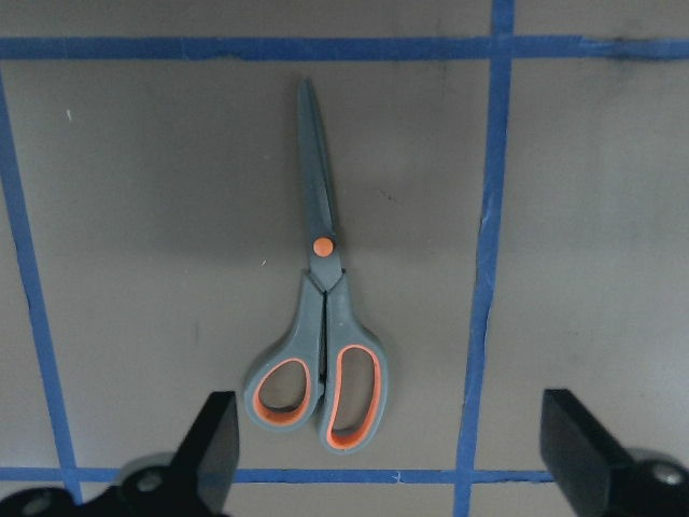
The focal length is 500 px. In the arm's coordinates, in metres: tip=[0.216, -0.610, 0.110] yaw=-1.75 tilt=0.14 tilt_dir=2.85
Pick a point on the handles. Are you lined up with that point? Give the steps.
Handles: pixel (335, 366)
Going straight down, the gripper lands at: (373, 317)
Gap right in the image ≈ -0.021 m
Gap up in the image ≈ -0.023 m
Image right, in the arm's axes = (cos(yaw), sin(yaw)) = (cos(-1.75), sin(-1.75)) = (-0.178, -0.984)
Image up, in the arm's axes = (-sin(yaw), cos(yaw)) = (0.984, -0.178)
Move = gap right × image right + gap up × image up = -0.021 × (-0.178, -0.984) + (-0.023) × (0.984, -0.178) = (-0.019, 0.025) m
New position = tip + move = (0.216, -0.610) + (-0.019, 0.025) = (0.197, -0.585) m
Distance to move = √((-0.019)² + 0.025²) = 0.031 m
Lined up (within 0.02 m)? 0.031 ≥ 0.02, so no
